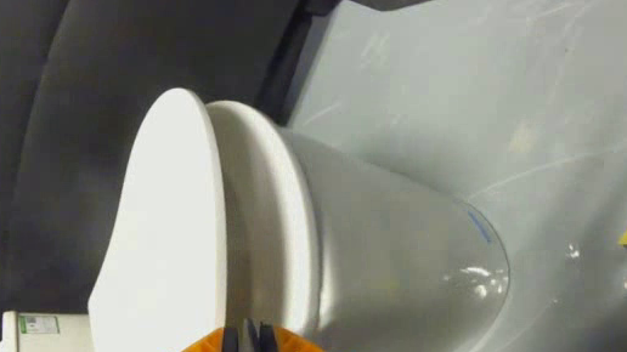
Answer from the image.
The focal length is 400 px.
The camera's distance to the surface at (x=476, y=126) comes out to 540 mm.
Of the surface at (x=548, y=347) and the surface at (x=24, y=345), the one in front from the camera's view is the surface at (x=548, y=347).
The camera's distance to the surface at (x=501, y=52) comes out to 524 mm.
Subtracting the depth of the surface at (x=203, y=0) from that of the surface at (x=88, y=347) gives -187 mm.
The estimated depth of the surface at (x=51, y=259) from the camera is 766 mm.
